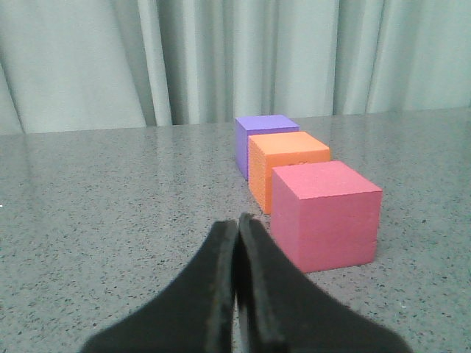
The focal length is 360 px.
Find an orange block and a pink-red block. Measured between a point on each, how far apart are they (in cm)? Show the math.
Orange block: at (287, 148), depth: about 32.7 cm
Pink-red block: at (326, 207), depth: about 23.8 cm
Gap in the image plane: about 4.4 cm
Depth gap = 32.7 - 23.8 = 8.9 cm
Total distance = sqrt(gap in the image plane^2 + depth gap^2) = sqrt(4.4^2 + 8.9^2) = 9.9 cm
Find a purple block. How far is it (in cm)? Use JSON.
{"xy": [263, 124], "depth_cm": 40.9}
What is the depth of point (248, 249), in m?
0.10
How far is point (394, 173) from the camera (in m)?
0.42
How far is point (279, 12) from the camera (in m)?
0.65
